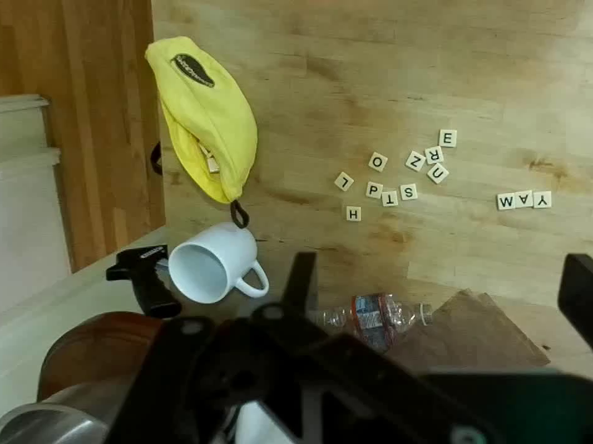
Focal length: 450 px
1. If a box is put right beside the white mug on its right-hand side in the picture, is it horizontally closer to the block at (437,173) than the white mug is? Answer in JSON.
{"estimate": "yes"}
2. Counting pixel columns from the left edge, does the white mug come after the middle column? Answer in JSON.
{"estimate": "no"}
3. To back away from the block at (437,173), should the gripper move toward the right or left side of the image? Answer in JSON.
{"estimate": "left"}
4. Turn this picture upside down. Is the yellow pouch then on the right or left of the tile at (344,180)? Answer in JSON.
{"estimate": "right"}
5. Suppose the yellow pouch and the tile at (344,180) swapped spots. In the image, which side of the yellow pouch would the tile at (344,180) then be on: left or right? Answer in JSON.
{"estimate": "left"}
